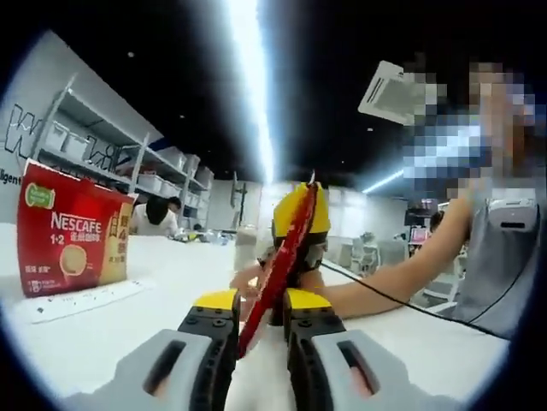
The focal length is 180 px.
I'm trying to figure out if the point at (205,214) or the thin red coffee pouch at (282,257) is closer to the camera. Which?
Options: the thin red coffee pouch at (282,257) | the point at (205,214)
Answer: the thin red coffee pouch at (282,257)
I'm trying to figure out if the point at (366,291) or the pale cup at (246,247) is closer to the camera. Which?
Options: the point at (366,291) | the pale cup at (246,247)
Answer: the point at (366,291)
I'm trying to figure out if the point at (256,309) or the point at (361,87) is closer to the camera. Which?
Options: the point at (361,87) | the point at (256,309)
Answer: the point at (256,309)
